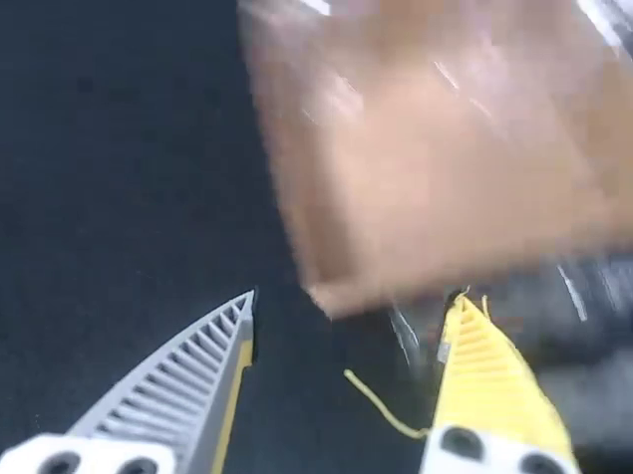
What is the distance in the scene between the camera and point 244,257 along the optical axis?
24.0 cm

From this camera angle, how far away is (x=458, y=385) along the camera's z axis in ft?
0.312

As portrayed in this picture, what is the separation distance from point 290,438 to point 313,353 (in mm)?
41

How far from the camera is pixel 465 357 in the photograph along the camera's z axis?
0.342 ft

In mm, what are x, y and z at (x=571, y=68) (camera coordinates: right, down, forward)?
(137, -91, 246)

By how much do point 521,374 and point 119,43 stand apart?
0.954 feet

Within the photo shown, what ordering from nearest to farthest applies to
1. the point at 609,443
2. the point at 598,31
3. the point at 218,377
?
the point at 218,377 < the point at 609,443 < the point at 598,31

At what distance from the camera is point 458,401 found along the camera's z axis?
90 millimetres

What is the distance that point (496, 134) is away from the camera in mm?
243

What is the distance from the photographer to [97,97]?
27.3 centimetres

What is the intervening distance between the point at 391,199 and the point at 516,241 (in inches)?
2.54

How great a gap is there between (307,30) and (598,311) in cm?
21.5

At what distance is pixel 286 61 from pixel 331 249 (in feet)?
0.382

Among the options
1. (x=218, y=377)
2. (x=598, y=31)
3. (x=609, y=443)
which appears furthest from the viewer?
(x=598, y=31)

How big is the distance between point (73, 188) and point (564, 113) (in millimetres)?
273

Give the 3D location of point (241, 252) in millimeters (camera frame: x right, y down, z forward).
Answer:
(-40, 8, 241)

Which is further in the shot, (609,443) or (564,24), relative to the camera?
(564,24)

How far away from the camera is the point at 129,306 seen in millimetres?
239

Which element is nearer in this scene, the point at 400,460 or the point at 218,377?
the point at 218,377

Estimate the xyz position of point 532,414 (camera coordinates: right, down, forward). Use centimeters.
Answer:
(4.1, 3.3, 8.7)

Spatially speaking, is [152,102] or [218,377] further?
[152,102]

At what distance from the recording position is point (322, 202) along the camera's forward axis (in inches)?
9.53

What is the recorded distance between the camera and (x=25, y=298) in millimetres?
246
